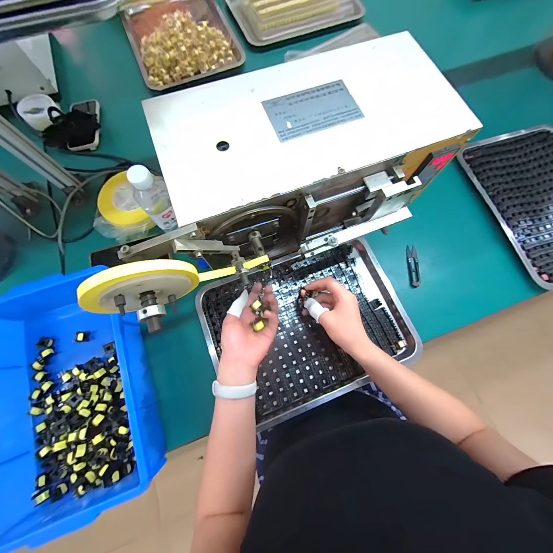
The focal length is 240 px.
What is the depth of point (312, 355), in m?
0.47
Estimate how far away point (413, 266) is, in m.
0.53
